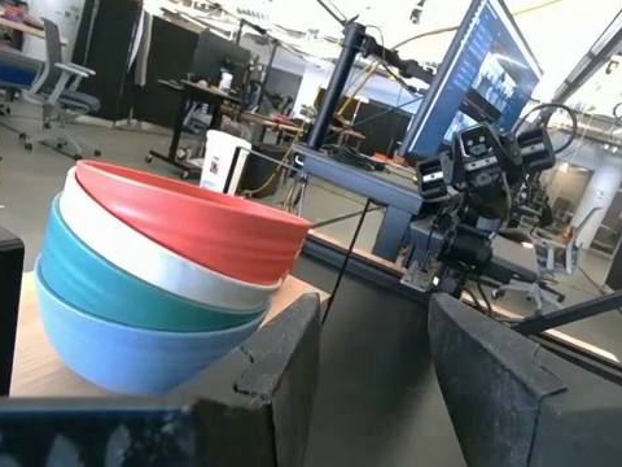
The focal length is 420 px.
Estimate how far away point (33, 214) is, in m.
2.357
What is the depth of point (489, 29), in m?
0.990
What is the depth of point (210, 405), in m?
0.039
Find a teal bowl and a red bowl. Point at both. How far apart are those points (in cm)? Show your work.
Teal bowl: pixel (84, 279), depth ≈ 21.3 cm
Red bowl: pixel (235, 235), depth ≈ 22.3 cm
Gap in the image plane ≈ 7.8 cm
Depth gap = 22.3 − 21.3 = 1.0 cm
Straight-line distance = √(gap in the image plane² + depth gap²) = √(7.8² + 1.0²) = 7.9 cm
